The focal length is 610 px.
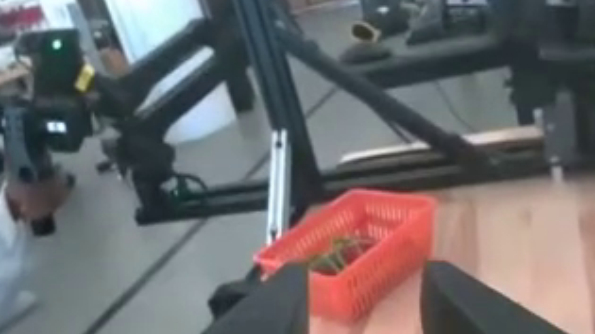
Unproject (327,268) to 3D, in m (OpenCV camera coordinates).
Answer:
(0.030, 0.101, 0.601)

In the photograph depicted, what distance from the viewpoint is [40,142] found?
0.638 m

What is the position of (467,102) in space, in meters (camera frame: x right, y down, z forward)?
(0.332, -0.125, 1.195)

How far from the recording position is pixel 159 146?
0.888 meters

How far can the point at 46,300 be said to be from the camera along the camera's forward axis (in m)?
2.915

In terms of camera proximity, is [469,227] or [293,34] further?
[293,34]

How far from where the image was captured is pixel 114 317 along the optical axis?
8.341 ft

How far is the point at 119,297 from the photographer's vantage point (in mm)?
2730

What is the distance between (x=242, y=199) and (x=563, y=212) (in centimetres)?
42.2

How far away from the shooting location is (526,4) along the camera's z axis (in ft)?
1.589

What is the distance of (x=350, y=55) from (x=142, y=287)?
184.1 centimetres

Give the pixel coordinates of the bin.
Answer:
(350, 251)

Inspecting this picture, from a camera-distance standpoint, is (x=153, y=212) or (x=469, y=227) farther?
(x=153, y=212)

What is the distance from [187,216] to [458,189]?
15.26 inches

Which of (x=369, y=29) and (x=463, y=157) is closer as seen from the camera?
(x=463, y=157)

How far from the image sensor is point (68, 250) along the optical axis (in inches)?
138.73

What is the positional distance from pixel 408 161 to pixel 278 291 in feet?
2.342

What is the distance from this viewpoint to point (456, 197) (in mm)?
709
